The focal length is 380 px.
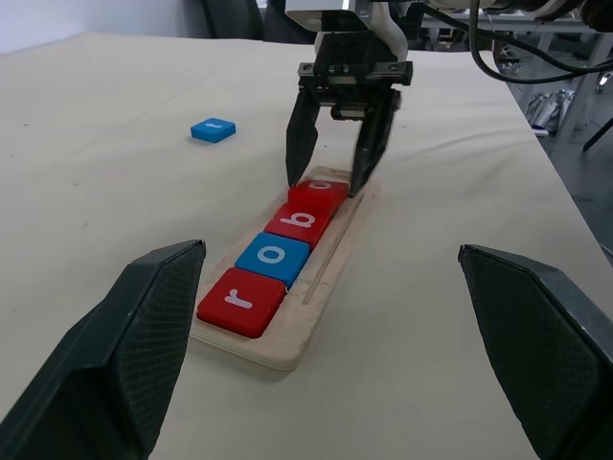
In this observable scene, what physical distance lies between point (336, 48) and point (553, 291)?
202mm

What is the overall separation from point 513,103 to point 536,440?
1.410ft

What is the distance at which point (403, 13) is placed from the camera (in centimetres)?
24.6

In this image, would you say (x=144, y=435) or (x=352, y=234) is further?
(x=352, y=234)

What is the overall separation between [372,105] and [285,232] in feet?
0.337

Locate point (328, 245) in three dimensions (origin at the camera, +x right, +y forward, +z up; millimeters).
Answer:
(11, 198, -7)

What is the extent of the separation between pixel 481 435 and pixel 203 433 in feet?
0.257

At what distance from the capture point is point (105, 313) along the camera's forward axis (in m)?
0.062

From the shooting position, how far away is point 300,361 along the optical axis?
0.488 feet

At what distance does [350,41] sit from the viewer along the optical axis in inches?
8.84

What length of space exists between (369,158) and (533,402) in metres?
0.180

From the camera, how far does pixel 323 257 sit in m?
0.190

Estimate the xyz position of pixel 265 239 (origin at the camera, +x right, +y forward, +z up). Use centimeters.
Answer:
(-2.1, 19.5, -0.4)

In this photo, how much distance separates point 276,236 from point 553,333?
0.145 meters

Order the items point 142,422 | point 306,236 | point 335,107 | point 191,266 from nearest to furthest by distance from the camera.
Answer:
point 142,422 → point 191,266 → point 306,236 → point 335,107

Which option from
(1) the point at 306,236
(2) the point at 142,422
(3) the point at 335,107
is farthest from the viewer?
(3) the point at 335,107

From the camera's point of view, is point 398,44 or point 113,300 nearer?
point 113,300

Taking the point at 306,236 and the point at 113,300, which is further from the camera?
the point at 306,236

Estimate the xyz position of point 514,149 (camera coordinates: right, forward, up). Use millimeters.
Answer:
(182, 328, 72)

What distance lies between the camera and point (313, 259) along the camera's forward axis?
0.619 ft

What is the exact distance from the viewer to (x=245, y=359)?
15.0cm

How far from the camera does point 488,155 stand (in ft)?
1.024

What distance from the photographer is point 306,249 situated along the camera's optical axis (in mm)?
189
